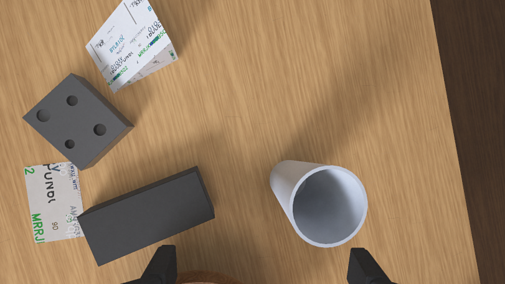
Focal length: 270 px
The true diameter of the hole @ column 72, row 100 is 11 mm.
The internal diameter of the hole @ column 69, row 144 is 9 mm.
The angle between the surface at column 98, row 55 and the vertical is 51°.
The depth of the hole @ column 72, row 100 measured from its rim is 6 mm.
